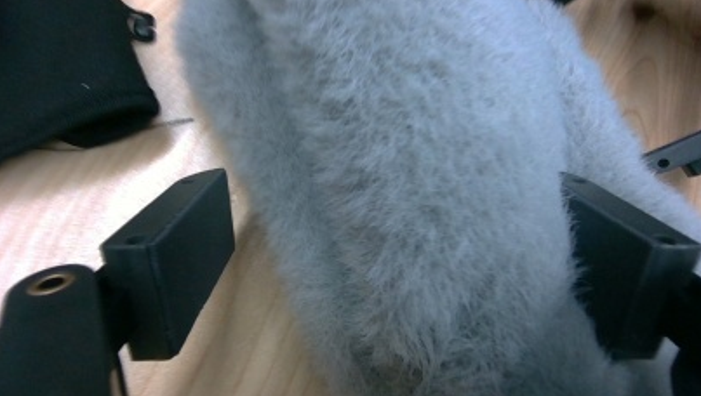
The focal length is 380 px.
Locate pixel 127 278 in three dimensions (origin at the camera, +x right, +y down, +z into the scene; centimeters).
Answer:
(-3.8, 1.4, 6.4)

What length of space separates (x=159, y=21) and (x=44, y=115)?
53mm

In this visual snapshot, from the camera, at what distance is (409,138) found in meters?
0.08

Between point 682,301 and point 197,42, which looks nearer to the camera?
point 682,301

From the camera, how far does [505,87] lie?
86mm

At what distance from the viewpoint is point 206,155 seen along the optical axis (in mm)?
116

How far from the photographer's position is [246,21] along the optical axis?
0.11 metres

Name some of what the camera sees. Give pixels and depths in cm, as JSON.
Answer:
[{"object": "mitten", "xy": [409, 188], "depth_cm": 7.9}, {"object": "black glove", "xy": [53, 68], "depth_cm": 10.0}]

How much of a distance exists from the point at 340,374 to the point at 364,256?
0.03 metres

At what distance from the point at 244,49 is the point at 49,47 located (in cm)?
5.2

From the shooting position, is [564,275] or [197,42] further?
[197,42]

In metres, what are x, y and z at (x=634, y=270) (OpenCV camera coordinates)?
(0.052, 0.013, 0.068)

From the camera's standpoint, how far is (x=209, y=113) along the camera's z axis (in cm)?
12.0

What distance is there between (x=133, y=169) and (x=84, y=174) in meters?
0.01

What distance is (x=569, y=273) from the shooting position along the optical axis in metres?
0.08

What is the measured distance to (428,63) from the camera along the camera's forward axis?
3.25 inches

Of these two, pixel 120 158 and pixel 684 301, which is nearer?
pixel 684 301

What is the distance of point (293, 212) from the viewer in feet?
0.33
